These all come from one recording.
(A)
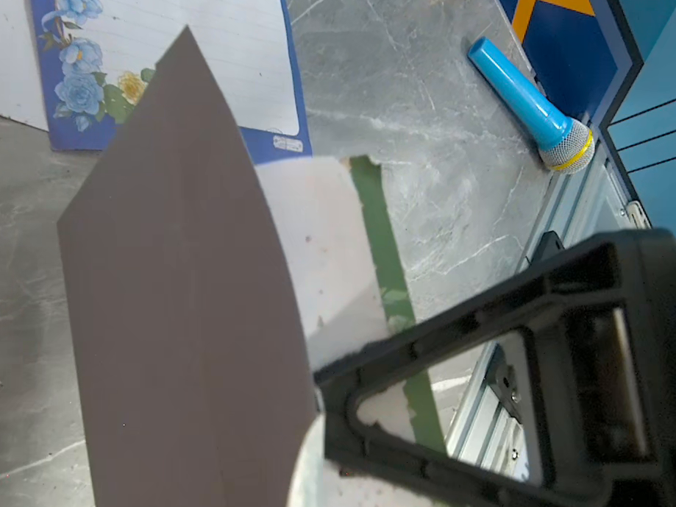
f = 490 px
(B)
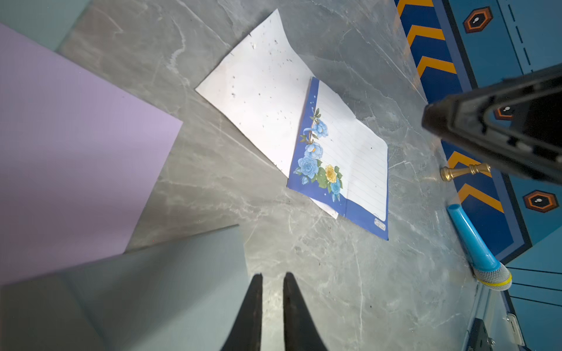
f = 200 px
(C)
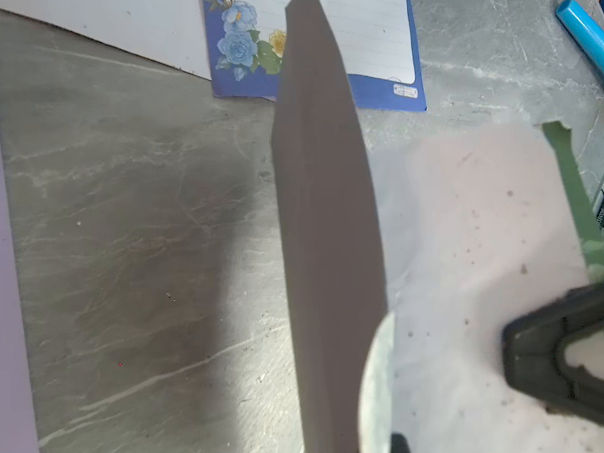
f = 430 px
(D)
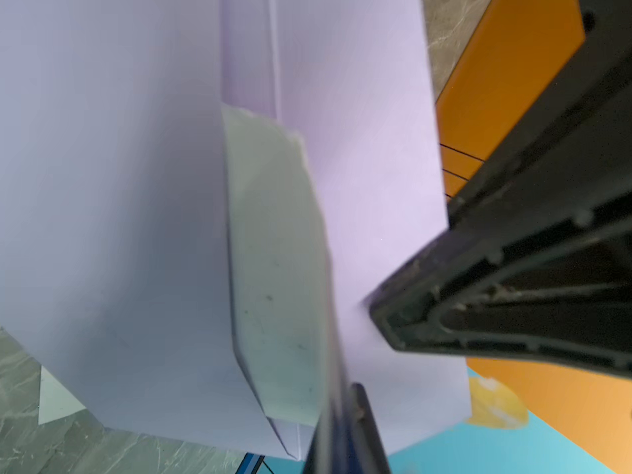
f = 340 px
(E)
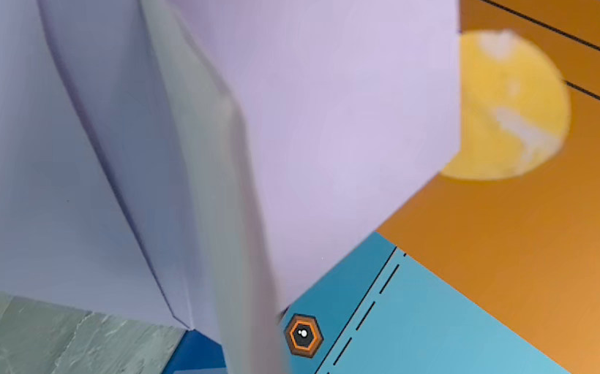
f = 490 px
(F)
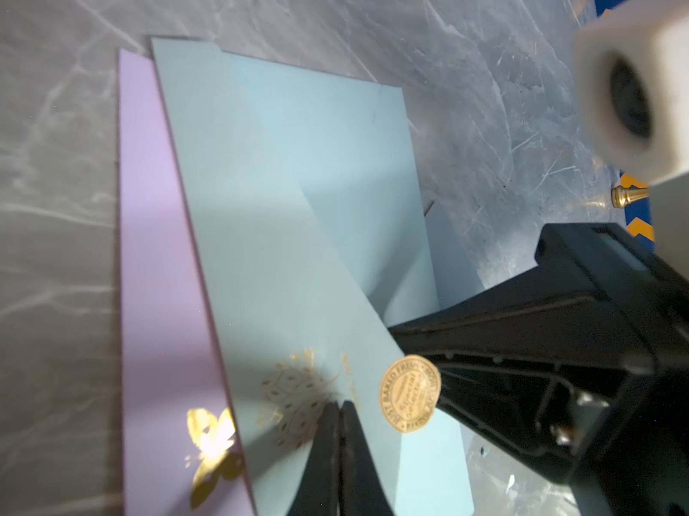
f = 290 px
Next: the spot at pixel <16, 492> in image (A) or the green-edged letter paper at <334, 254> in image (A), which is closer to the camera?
Looks like the green-edged letter paper at <334, 254> in image (A).
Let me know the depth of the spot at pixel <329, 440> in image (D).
I'd estimate 0.075 metres.
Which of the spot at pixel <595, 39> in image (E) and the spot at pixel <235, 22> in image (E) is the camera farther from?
Farther: the spot at pixel <595, 39> in image (E)
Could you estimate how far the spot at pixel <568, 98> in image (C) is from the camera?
Maybe 0.429 metres.
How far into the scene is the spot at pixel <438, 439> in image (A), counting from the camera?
About 0.115 metres.
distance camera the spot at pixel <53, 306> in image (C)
The depth is 0.224 metres.
